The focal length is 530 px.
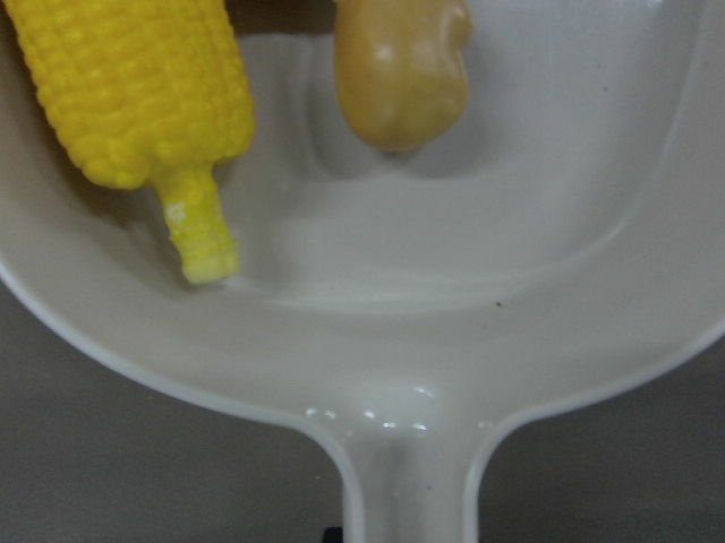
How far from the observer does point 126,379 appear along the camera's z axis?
180 mm

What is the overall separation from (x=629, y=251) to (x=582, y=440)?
3.06 inches

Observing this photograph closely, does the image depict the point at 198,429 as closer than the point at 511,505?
Yes

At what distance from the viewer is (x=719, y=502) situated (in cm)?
21.8

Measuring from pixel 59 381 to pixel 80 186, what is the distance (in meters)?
0.069

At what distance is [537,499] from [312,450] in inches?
3.60

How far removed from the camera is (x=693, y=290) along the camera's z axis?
0.472ft

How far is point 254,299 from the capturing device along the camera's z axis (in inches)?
6.96

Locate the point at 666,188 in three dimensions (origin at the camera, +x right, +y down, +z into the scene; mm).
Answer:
(104, -30, 180)

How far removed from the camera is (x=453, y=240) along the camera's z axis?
0.183 meters

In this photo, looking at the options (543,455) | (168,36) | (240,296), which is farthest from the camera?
(543,455)

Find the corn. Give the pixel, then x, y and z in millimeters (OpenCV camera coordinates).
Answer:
(126, 91), at (-60, -47, 133)

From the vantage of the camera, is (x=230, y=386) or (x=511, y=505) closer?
(x=230, y=386)

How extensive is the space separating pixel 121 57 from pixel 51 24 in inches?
0.76

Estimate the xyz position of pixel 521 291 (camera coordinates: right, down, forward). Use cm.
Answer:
(5.6, 0.6, 18.5)

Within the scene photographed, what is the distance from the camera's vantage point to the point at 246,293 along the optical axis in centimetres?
17.7

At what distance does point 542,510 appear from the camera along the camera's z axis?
0.208 meters

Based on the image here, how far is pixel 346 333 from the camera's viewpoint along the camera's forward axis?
171 mm
